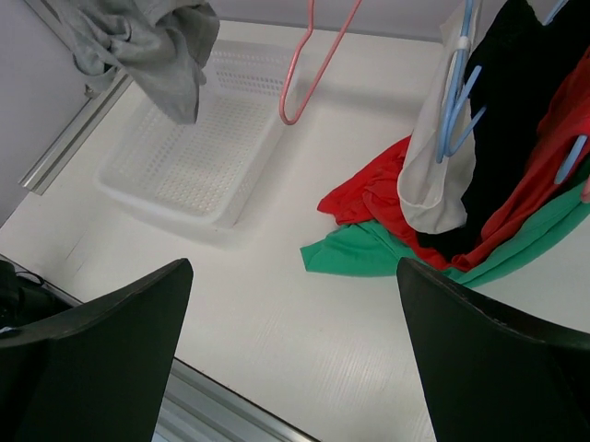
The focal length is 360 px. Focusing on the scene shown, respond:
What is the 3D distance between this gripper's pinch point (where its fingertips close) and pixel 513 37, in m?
0.175

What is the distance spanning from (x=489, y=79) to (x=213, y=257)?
473mm

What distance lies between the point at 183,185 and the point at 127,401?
1.976 feet

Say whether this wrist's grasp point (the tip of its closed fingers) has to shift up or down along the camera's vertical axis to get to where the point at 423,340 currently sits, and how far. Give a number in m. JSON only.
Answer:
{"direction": "down", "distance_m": 0.022}

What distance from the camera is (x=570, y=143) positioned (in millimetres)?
186

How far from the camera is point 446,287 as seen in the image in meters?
0.108

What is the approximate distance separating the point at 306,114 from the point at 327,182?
162mm

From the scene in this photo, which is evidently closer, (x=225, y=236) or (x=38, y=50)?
(x=225, y=236)

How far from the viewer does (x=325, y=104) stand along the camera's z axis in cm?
67.8

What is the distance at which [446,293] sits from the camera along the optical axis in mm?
104

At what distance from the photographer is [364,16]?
2.417ft

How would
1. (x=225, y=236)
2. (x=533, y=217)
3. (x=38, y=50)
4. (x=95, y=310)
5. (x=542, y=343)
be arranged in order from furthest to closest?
(x=38, y=50) → (x=225, y=236) → (x=533, y=217) → (x=95, y=310) → (x=542, y=343)

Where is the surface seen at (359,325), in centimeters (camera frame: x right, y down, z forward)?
(8.7, 13.6, 48.9)

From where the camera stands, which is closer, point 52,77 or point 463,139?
point 463,139

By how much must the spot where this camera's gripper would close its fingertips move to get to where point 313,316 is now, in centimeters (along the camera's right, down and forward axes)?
(2.7, 11.1, 35.9)

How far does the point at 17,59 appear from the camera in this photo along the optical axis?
702mm

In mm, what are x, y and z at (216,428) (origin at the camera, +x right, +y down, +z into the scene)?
(-105, 268, 470)

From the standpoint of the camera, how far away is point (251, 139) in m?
0.675

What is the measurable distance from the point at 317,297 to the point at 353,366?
4.10 inches

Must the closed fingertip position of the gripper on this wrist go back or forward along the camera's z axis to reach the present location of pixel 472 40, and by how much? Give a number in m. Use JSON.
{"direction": "forward", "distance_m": 0.057}

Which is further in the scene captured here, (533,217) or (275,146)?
(275,146)

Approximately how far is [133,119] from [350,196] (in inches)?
15.95

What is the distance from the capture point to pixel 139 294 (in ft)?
0.340

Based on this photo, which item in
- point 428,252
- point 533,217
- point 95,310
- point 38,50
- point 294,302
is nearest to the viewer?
point 95,310

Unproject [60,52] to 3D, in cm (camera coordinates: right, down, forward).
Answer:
(-49.8, -36.7, 75.2)

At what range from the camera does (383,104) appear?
0.649m

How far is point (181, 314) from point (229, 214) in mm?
409
